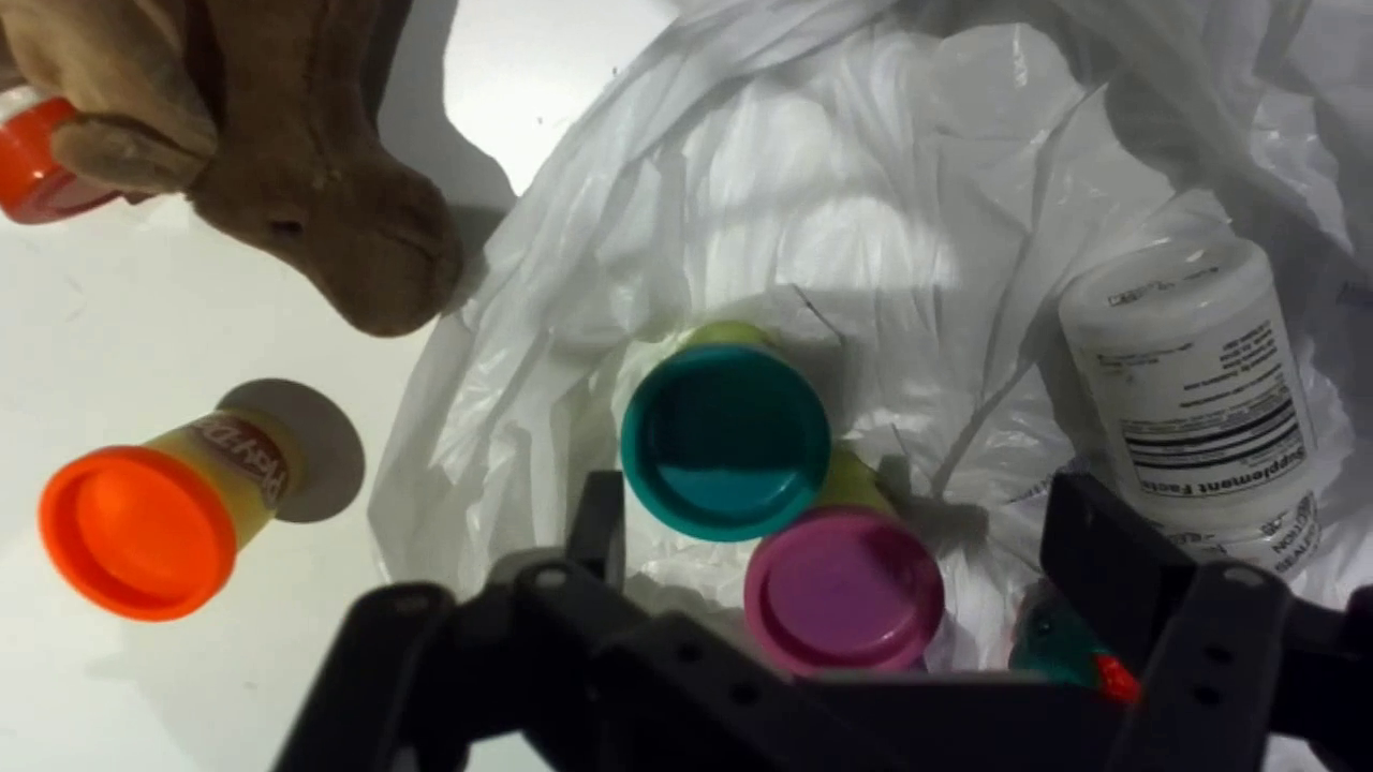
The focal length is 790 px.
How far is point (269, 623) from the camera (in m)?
0.285
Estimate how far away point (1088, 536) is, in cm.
14.3
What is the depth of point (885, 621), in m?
0.203
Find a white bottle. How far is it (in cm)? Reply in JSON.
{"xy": [1196, 398], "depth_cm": 18.5}
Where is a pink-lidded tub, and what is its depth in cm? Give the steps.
Pixel: (843, 593)
Edges: (743, 592), (942, 584)
Size in the image = √((942 - 743)² + (592 - 584)²) = 199 px
Actual size ≈ 5.0 cm
Depth = focal length · actual size / size in the image = 790 · 5.0 / 199 = 19.8 cm
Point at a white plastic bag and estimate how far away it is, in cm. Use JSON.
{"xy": [837, 204], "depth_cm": 21.7}
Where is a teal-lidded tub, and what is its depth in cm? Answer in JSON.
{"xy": [725, 443], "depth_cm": 19.0}
